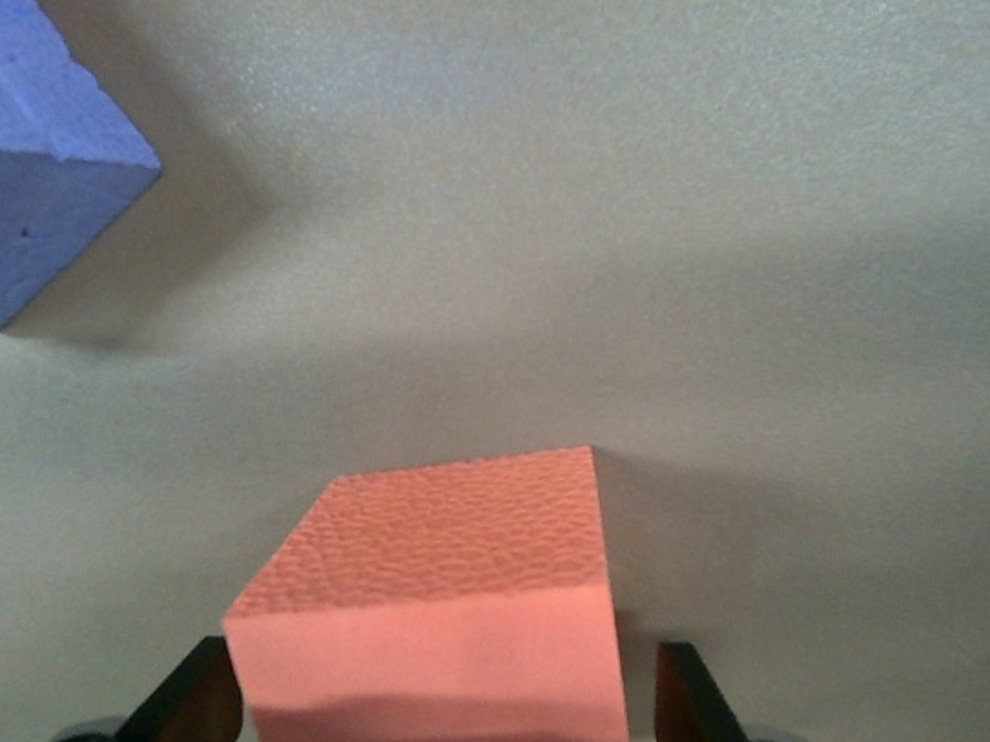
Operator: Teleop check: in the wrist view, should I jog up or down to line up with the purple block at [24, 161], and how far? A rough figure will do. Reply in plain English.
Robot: Moving 106 mm up aligns it.
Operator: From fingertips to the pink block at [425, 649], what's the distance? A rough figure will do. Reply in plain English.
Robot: About 68 mm straight-line.
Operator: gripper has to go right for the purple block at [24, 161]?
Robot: no
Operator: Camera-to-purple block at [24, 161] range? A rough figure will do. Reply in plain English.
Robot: Maybe 111 mm.
